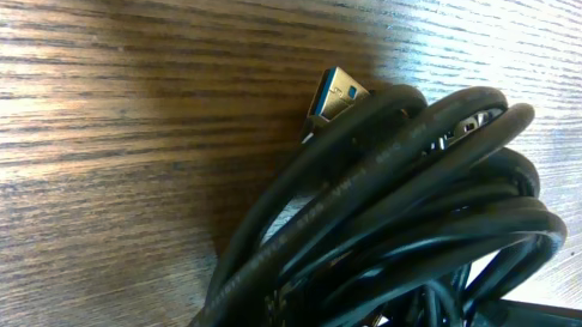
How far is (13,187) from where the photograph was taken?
0.068 m

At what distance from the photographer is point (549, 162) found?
208 mm

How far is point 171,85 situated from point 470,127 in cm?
6.5

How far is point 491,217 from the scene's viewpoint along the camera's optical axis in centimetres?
8.8

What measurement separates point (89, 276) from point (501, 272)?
0.376 ft

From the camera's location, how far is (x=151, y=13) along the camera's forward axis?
69mm

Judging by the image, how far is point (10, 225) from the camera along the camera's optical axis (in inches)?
2.76

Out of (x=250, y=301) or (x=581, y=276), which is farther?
(x=581, y=276)

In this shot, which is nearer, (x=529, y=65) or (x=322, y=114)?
(x=322, y=114)

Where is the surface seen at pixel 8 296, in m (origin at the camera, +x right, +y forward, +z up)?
(-0.057, 0.075, -0.027)

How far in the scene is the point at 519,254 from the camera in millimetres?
113

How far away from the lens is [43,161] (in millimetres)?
69

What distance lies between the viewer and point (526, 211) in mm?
90

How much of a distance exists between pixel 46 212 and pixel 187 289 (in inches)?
1.67

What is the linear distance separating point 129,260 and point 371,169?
5.8 centimetres

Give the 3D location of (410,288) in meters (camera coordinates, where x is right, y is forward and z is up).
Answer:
(0.029, 0.094, -0.030)

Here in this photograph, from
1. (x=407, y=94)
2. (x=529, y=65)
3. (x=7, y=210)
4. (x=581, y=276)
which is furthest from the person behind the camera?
(x=581, y=276)

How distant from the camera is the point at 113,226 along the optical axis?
8.2cm

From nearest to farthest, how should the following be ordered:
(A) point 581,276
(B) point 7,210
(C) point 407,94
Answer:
(B) point 7,210, (C) point 407,94, (A) point 581,276

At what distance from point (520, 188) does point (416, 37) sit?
0.049 meters

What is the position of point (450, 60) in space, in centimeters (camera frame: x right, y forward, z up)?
(5.0, 12.3, 3.2)
